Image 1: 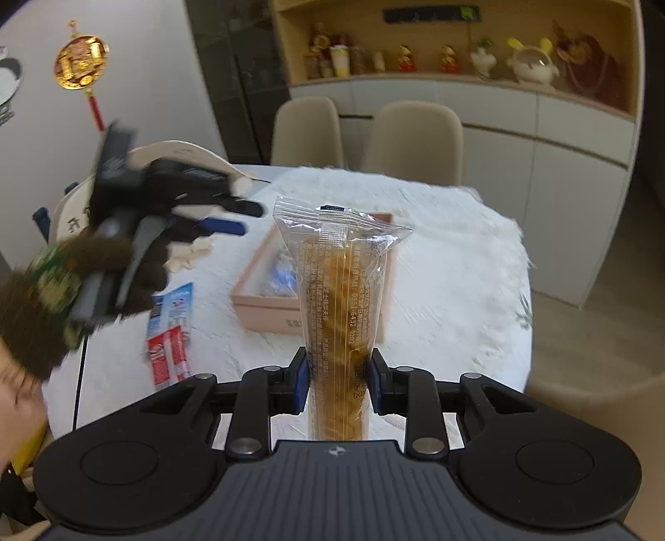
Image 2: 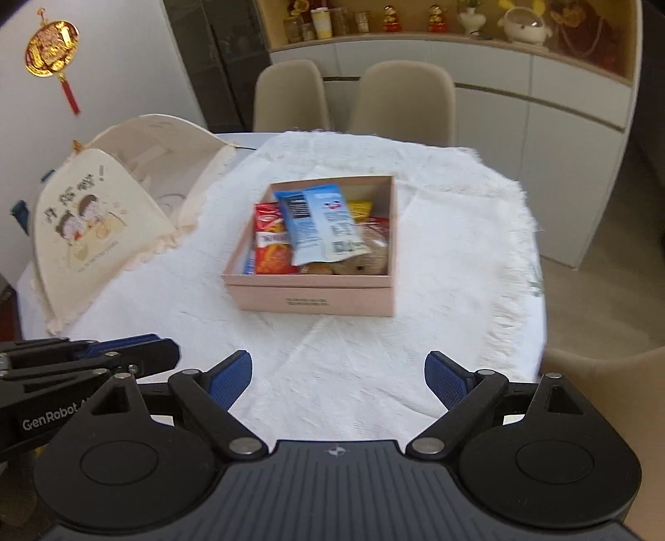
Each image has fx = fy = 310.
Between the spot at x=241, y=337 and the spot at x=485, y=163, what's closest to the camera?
the spot at x=241, y=337
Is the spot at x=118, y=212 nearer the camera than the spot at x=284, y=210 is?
no
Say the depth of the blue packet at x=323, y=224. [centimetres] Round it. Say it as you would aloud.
thirty-eight centimetres
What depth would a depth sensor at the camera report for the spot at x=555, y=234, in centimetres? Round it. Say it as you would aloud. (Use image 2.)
one hundred twenty centimetres
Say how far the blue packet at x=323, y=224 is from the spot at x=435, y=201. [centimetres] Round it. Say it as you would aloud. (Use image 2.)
twenty-two centimetres
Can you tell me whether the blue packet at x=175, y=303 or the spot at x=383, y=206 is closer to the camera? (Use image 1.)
the blue packet at x=175, y=303
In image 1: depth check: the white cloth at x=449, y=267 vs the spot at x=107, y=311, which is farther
the white cloth at x=449, y=267
